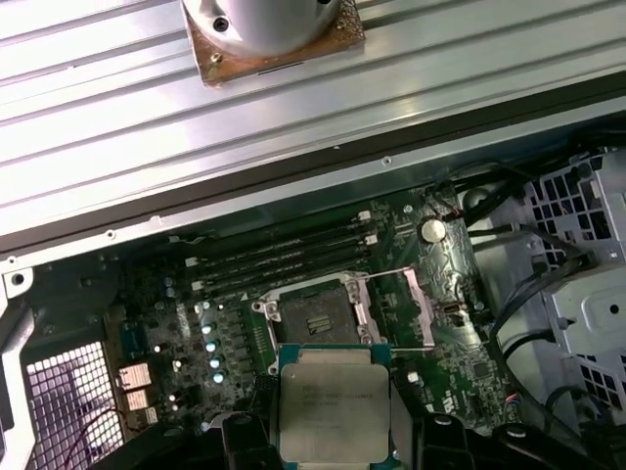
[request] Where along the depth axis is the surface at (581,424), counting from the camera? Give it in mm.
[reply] 278 mm or so.
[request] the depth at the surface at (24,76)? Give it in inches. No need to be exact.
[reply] Its depth is about 14 in.
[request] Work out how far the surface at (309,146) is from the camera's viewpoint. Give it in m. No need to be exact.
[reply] 0.36 m or so.
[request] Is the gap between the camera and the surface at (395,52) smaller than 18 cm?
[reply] No
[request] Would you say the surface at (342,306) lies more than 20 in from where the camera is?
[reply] No
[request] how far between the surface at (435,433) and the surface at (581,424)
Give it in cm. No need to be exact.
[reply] I'd say 25 cm.
